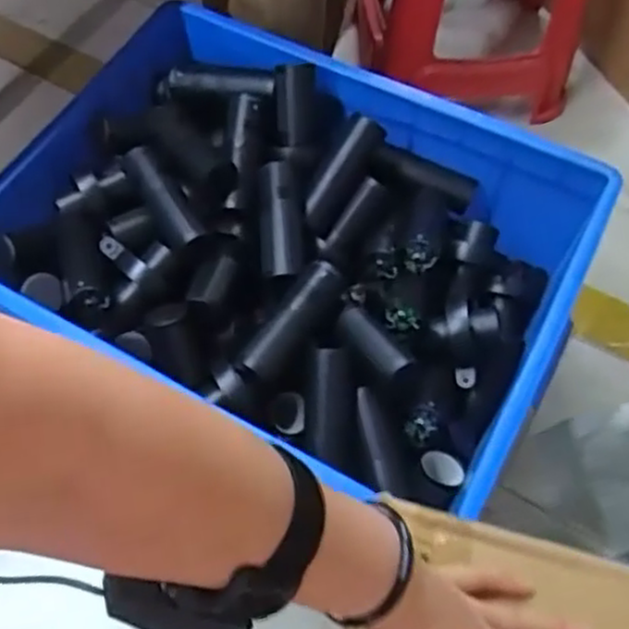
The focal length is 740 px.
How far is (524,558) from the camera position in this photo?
1.543 feet

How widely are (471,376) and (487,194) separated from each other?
274 mm

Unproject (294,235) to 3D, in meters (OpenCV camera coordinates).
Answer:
(-0.026, -0.102, 0.940)

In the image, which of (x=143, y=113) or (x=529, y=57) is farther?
(x=529, y=57)

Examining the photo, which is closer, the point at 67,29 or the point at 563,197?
the point at 563,197

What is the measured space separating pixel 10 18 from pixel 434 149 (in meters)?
1.125

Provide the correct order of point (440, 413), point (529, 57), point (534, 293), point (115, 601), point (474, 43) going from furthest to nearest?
1. point (474, 43)
2. point (529, 57)
3. point (534, 293)
4. point (440, 413)
5. point (115, 601)

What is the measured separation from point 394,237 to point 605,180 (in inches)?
10.89

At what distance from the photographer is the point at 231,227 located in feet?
3.213

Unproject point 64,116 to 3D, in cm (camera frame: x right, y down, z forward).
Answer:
(-35.0, -27.8, 100.4)

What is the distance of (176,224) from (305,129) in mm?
250

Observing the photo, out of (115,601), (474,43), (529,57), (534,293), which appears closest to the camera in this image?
(115,601)

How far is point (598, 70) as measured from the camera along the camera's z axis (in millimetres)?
1594

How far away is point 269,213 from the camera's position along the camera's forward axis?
3.048 ft

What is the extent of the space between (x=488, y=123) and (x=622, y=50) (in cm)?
68.5

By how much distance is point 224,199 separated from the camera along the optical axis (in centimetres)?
96.7

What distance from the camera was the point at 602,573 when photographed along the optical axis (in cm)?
46.8

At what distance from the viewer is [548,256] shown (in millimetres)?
1074

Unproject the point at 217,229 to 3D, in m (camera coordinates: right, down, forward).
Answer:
(-0.129, -0.113, 0.974)

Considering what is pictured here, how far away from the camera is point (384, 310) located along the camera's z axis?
0.932 meters

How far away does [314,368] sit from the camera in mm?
870

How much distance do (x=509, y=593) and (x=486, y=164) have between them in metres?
0.704

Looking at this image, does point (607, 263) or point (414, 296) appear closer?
point (414, 296)
